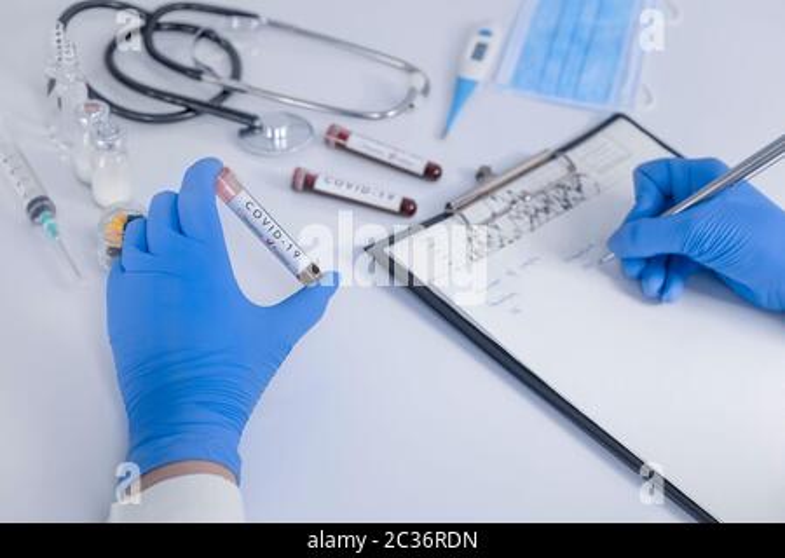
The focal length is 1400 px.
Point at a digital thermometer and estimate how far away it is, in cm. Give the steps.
Position in the image: (473, 68)
Endpoints: (443, 136), (494, 25)
Span in pixels = √((494 - 443)² + (136 - 25)²) = 122 px
Physical span ≈ 9.0 cm
Depth = focal length × physical span / span in pixels = 1400 × 9.0 / 122 = 103.3 cm
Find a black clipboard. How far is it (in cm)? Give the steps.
Position in the image: (531, 375)
Endpoints: (450, 215), (705, 522)
Span in pixels = √((705 - 450)² + (522 - 215)²) = 399 px
Physical span ≈ 23.9 cm
Depth = focal length × physical span / span in pixels = 1400 × 23.9 / 399 = 83.9 cm
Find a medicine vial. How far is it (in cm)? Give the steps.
Position in the image: (353, 192)
Endpoints: (292, 176), (416, 208)
Span in pixels = √((416 - 292)² + (208 - 176)²) = 128 px
Physical span ≈ 8.3 cm
Depth = focal length × physical span / span in pixels = 1400 × 8.3 / 128 = 90.8 cm
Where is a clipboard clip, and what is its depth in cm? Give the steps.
Position in the image: (498, 180)
Endpoints: (445, 208), (553, 150)
Span in pixels = √((553 - 445)² + (208 - 150)²) = 123 px
Physical span ≈ 8.2 cm
Depth = focal length × physical span / span in pixels = 1400 × 8.2 / 123 = 93.3 cm
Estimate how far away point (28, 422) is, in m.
0.800
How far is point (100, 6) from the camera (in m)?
0.996
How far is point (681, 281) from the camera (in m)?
0.893
